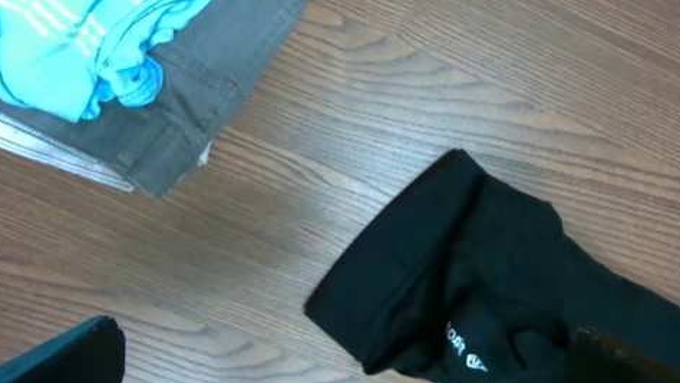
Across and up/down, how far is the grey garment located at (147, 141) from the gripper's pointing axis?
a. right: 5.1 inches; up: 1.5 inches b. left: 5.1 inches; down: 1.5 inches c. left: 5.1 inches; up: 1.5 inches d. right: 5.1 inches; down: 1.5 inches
b. left: 5.1 inches; down: 1.5 inches
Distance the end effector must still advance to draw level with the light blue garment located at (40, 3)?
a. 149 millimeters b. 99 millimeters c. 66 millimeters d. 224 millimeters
d. 224 millimeters
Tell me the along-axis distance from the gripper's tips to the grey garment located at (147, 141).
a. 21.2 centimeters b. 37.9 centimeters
a. 21.2 centimeters
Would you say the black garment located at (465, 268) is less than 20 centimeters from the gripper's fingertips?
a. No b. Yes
a. No
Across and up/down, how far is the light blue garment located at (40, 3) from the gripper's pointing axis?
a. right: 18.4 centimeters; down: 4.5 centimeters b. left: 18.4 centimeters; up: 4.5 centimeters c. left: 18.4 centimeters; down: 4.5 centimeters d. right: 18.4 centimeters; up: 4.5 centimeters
b. left: 18.4 centimeters; up: 4.5 centimeters
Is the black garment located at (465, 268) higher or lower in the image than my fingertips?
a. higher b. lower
a. higher
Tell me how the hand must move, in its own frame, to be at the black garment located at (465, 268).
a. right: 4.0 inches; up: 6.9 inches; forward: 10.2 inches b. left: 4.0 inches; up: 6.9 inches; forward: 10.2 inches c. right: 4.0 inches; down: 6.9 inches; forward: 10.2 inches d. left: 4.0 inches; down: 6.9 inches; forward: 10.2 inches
c. right: 4.0 inches; down: 6.9 inches; forward: 10.2 inches
